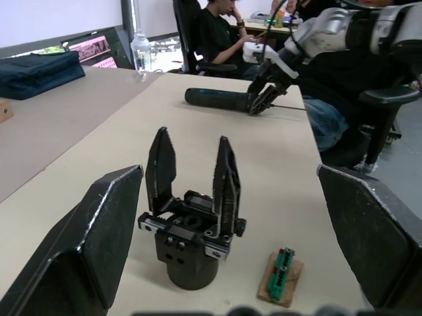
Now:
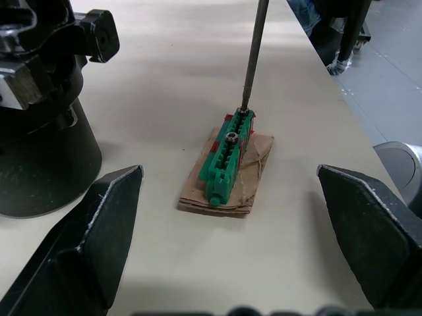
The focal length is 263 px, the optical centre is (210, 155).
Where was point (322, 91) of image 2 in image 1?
[332, 236]
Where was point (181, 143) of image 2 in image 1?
[256, 262]
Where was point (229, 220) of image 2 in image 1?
[280, 309]
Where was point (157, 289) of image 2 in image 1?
out of view
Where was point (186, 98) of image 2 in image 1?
[256, 232]
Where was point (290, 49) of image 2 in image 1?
[316, 199]
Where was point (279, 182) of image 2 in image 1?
[304, 293]
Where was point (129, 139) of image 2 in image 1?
[230, 256]
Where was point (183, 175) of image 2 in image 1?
[258, 281]
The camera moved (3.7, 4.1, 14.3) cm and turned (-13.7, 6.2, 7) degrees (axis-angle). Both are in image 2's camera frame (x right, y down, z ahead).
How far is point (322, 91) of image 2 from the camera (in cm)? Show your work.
Same point in image 1: (332, 236)
Lens distortion: small
With the camera's turn undone = (332, 236) rotated by (13.7, -6.2, -7) degrees = (300, 156)
Shift in y = 156 - 91 = 65 px
Pixels from centre = 156 - 155 = 1 px
Depth = (focal length × move down - pixels from centre × move ahead) / shift = (263 × 4.1 - 1 × 14.3) / 65 = (1078.3 - 14.3) / 65 = 1064 / 65 = 16.4 cm
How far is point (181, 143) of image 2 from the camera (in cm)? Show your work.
Same point in image 1: (256, 262)
Lens distortion: small
With the camera's turn undone = (256, 262) rotated by (13.7, -6.2, -7) degrees = (233, 189)
Shift in x = 233 - 181 = 52 px
Pixels from centre = 233 - 210 = 23 px
Depth = (focal length × move right - pixels from centre × move ahead) / shift = (263 × 3.7 - 23 × 14.3) / 52 = (973.1 - 328.9) / 52 = 644.2 / 52 = 12.4 cm
